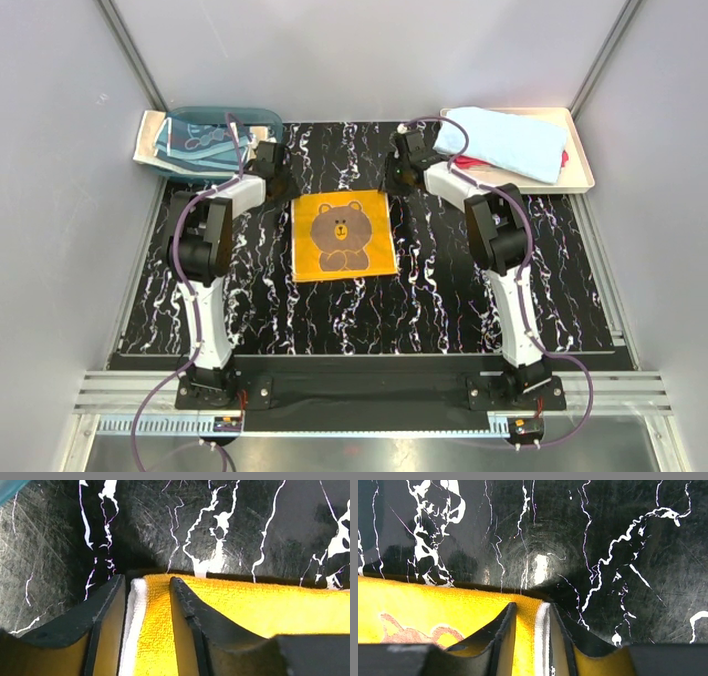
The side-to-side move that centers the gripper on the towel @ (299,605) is 92 mm to the right.
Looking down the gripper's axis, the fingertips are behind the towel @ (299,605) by 6 mm.
